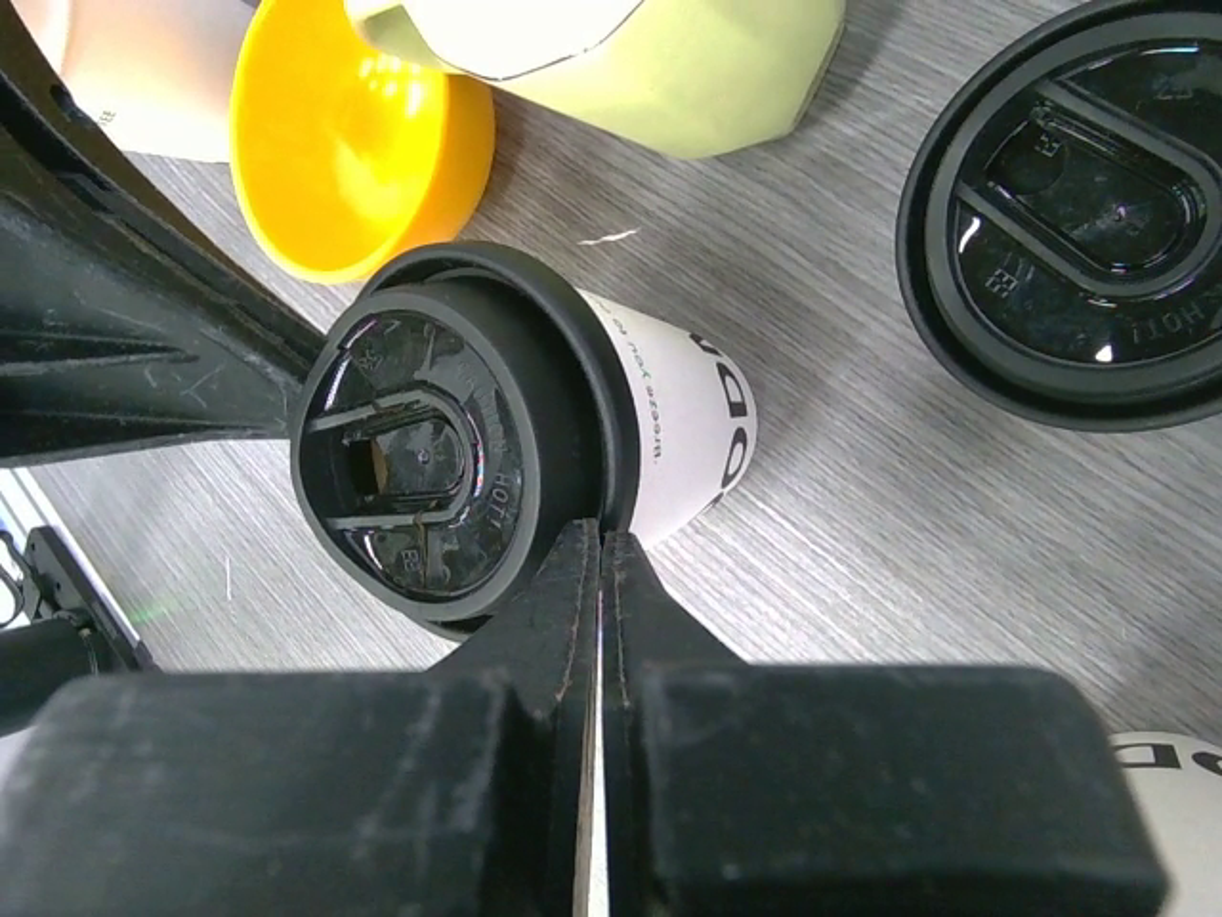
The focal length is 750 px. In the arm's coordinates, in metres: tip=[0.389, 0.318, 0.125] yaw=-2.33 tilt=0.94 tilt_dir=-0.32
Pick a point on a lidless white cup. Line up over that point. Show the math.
Lidless white cup: pixel (1173, 772)
Going straight down, the gripper lands at: (677, 526)
Gap right in the picture ≈ 0.104 m
Gap up in the picture ≈ -0.054 m
Picture right, in the arm's axes = (cos(yaw), sin(yaw)) = (cos(-2.33), sin(-2.33)) = (-0.688, -0.725)
Picture up, in the arm's axes = (-sin(yaw), cos(yaw)) = (0.725, -0.688)
Move = gap right · picture right + gap up · picture up = 0.104 · (-0.688, -0.725) + (-0.054) · (0.725, -0.688) = (-0.111, -0.038) m
Target = tip + move = (0.389, 0.318) + (-0.111, -0.038) = (0.278, 0.280) m
Distance to move = √((-0.111)² + (-0.038)²) = 0.117 m
Already lined up (within 0.02 m)? 0.117 ≥ 0.02, so no
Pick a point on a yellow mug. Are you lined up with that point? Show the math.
Yellow mug: pixel (363, 148)
Going straight down, the gripper lands at: (677, 526)
Gap right in the picture ≈ -0.158 m
Gap up in the picture ≈ 0.131 m
Picture right, in the arm's axes = (cos(yaw), sin(yaw)) = (cos(-2.33), sin(-2.33)) = (-0.688, -0.725)
Picture up, in the arm's axes = (-sin(yaw), cos(yaw)) = (0.725, -0.688)
Move = gap right · picture right + gap up · picture up = -0.158 · (-0.688, -0.725) + 0.131 · (0.725, -0.688) = (0.204, 0.024) m
Target = tip + move = (0.389, 0.318) + (0.204, 0.024) = (0.593, 0.342) m
Distance to move = √(0.204² + 0.024²) = 0.205 m
Lined up (within 0.02 m)? 0.205 ≥ 0.02, so no
